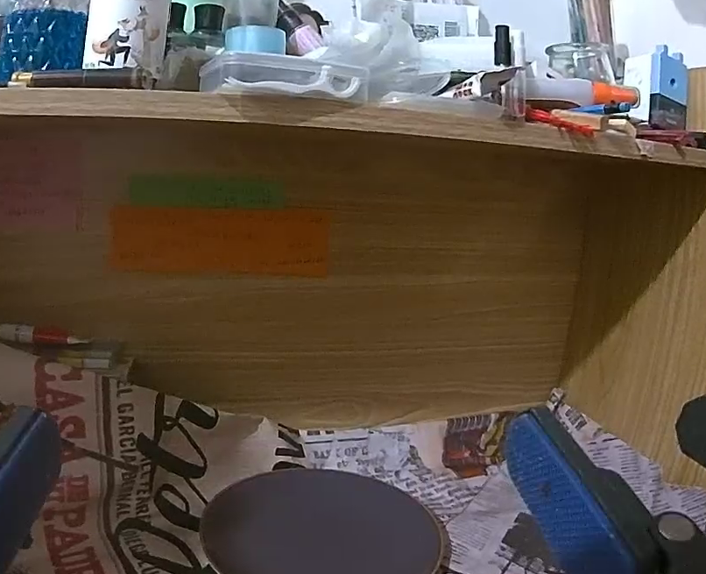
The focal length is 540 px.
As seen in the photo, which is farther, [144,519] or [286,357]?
[286,357]

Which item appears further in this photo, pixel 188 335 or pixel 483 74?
pixel 188 335

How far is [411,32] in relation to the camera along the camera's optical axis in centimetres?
34.9

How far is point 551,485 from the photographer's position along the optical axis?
0.10m

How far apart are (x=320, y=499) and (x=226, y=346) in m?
0.17

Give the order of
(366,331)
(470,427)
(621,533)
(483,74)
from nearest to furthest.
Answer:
(621,533), (483,74), (366,331), (470,427)

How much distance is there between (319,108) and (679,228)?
387mm

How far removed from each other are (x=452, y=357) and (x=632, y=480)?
0.819 feet

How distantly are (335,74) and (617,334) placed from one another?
1.438ft

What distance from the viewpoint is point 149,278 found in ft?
1.56

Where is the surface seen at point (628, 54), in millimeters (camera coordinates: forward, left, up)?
(547, -343, 271)

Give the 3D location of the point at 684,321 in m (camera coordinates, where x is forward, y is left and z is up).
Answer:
(0.449, -0.323, -0.037)

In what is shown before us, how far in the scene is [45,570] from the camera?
31.0 cm

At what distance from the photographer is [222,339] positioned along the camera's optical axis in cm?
50.9

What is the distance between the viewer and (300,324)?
529mm

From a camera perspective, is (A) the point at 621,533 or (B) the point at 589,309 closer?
(A) the point at 621,533

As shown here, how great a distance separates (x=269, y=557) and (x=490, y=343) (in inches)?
13.54

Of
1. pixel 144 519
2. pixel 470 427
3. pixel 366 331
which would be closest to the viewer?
pixel 144 519

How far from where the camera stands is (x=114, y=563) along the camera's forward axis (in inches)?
13.36

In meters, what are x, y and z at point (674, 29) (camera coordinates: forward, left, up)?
(0.470, -0.368, 0.274)

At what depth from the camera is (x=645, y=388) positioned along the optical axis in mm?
496

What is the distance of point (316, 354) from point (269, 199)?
16.3cm

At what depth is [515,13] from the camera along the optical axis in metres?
0.54
